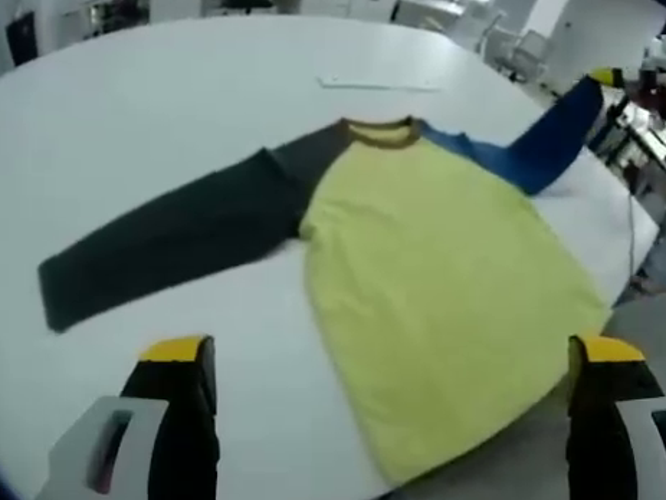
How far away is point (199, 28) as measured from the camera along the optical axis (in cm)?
66.3

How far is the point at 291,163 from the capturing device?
0.368m

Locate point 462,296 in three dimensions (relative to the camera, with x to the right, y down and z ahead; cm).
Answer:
(13.0, 5.1, 29.0)

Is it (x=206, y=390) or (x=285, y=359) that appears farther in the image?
(x=285, y=359)

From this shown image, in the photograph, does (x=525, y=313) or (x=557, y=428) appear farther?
(x=525, y=313)

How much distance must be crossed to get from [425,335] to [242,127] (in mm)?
360

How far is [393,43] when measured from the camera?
0.777 meters

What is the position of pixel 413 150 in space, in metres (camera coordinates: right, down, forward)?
(0.119, -0.149, 0.427)

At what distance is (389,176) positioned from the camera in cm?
38.2

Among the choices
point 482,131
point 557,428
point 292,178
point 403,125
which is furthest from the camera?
point 482,131

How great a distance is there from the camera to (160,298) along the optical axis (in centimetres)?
24.5

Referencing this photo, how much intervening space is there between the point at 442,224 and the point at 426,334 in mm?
143

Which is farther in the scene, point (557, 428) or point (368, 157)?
point (368, 157)

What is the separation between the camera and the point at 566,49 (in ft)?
9.737

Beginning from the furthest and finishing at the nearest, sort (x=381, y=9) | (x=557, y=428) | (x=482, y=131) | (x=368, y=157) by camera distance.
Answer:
1. (x=381, y=9)
2. (x=482, y=131)
3. (x=368, y=157)
4. (x=557, y=428)

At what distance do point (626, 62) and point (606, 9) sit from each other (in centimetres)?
95.0

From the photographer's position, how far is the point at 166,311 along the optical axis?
23.9cm

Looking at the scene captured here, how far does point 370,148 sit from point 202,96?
30.4cm

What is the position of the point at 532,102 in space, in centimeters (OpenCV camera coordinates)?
(63.0, -46.5, 73.7)

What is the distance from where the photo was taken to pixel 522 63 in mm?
2496

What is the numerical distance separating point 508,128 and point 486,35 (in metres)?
2.175

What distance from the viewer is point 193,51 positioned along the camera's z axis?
0.554 m

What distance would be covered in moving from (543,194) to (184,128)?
58.9cm
